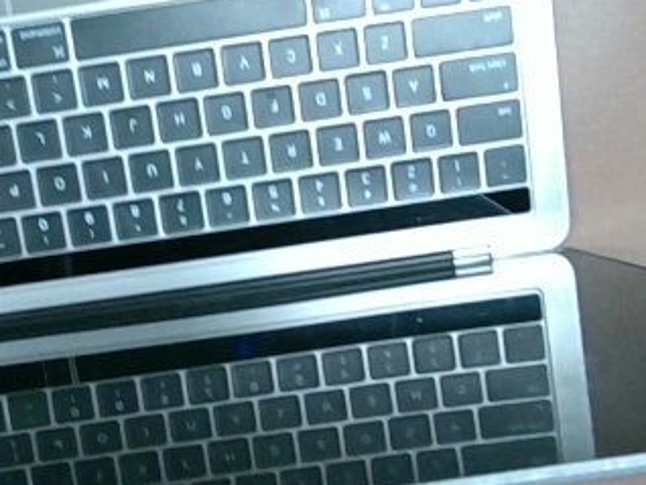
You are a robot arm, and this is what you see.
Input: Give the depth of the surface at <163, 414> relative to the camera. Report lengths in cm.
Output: 22.7
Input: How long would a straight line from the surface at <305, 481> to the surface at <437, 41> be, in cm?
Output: 19.4
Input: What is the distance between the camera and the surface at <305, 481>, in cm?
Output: 18.4
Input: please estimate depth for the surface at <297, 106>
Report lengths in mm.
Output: 313
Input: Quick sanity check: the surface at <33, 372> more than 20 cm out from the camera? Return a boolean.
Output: True
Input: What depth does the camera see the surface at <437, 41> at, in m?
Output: 0.316
